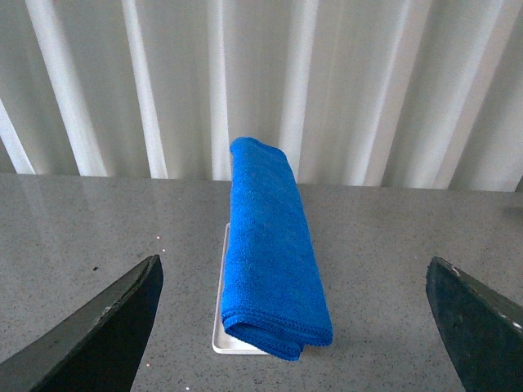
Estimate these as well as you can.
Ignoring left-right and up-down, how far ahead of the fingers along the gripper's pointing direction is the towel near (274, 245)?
0.199 metres
